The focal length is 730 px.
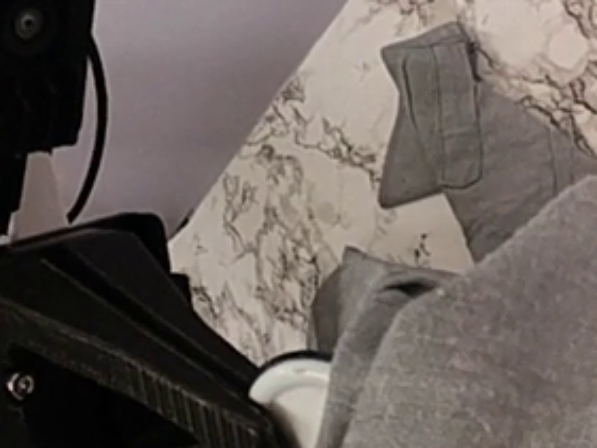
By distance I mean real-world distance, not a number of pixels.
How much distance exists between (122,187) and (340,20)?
0.258 meters

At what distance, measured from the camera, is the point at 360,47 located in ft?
1.758

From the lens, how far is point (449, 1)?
1.551ft

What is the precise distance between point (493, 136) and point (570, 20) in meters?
0.086

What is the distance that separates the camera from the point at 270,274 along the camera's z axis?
499mm

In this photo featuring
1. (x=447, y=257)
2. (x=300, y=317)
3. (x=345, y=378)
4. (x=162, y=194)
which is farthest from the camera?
(x=162, y=194)

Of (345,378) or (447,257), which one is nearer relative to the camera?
(345,378)

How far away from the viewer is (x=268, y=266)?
507 millimetres

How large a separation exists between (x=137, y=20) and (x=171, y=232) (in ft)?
0.699

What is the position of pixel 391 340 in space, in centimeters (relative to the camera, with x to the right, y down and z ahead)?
(1.3, 1.6, 9.9)

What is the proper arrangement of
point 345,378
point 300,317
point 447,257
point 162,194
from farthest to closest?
point 162,194 → point 300,317 → point 447,257 → point 345,378

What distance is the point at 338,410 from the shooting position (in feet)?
0.348

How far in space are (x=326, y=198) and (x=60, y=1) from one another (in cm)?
34.1

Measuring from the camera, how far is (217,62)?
2.124ft

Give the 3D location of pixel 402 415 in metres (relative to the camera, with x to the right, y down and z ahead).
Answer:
(0.013, 0.025, 0.092)

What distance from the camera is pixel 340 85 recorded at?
1.755 ft

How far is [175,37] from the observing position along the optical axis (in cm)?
62.5

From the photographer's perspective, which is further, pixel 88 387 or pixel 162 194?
pixel 162 194

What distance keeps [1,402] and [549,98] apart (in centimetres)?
31.4

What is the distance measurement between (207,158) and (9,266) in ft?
1.757

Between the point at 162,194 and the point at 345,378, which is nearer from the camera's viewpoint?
the point at 345,378

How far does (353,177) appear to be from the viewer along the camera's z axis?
0.473 metres

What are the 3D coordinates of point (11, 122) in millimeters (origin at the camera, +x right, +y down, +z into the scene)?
(-67, -23, 161)
